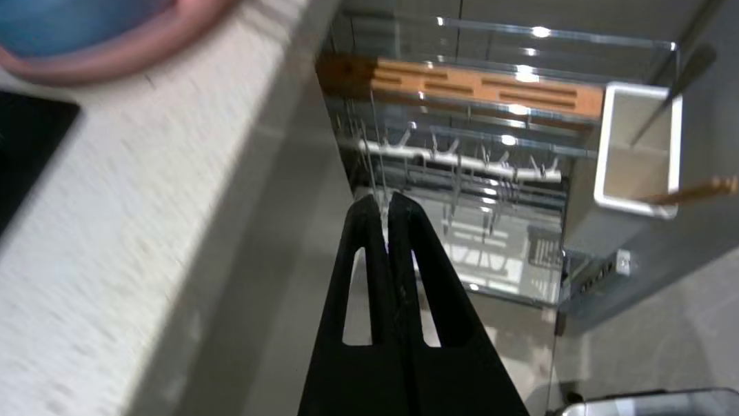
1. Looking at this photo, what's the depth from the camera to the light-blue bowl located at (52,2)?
Somewhere near 209 mm.
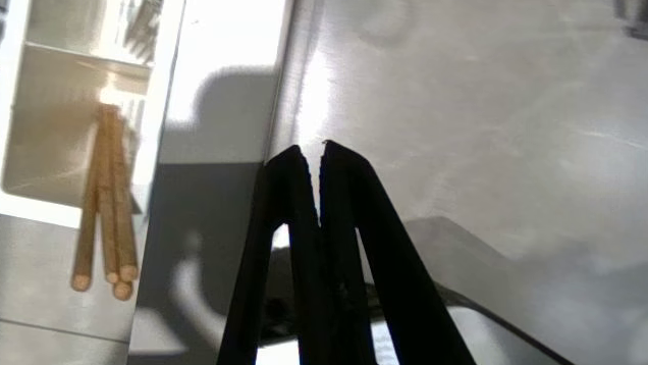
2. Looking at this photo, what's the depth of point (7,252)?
Somewhere near 874 mm.
